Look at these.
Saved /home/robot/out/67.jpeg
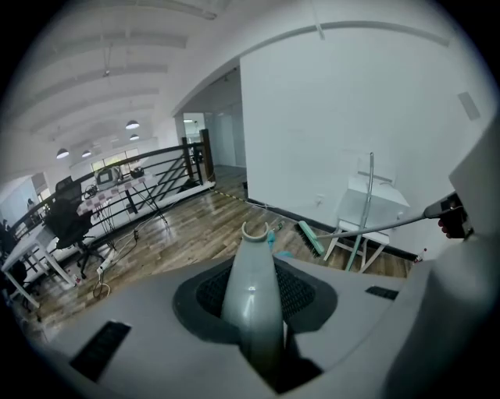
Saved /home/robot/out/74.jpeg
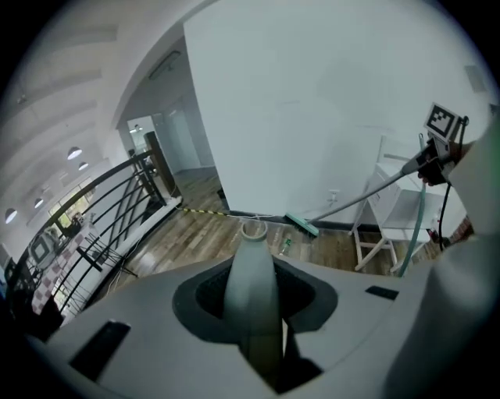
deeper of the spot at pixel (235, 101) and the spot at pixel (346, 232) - The spot at pixel (346, 232).
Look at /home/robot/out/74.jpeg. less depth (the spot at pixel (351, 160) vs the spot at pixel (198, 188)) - The spot at pixel (351, 160).
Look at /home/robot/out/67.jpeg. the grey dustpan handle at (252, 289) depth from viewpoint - 6.9 cm.
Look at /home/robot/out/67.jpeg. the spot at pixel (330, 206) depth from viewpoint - 107.4 cm.
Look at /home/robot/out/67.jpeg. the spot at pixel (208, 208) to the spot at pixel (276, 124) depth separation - 68.7 cm.
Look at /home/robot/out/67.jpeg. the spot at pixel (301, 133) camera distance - 100.1 cm.
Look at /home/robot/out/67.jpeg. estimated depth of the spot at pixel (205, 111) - 393.8 cm.
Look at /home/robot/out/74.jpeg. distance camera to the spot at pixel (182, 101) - 262.0 cm.
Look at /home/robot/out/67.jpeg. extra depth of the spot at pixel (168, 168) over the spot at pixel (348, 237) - 119.8 cm.
